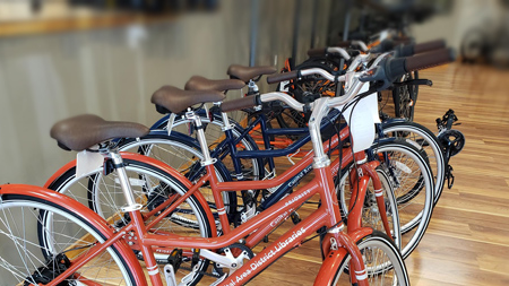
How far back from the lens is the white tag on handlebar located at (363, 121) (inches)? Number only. 73.1
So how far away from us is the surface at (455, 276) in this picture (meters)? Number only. 2.769
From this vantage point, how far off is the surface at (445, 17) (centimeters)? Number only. 88.4
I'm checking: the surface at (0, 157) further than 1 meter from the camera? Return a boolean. True
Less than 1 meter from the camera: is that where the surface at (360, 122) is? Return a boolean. False
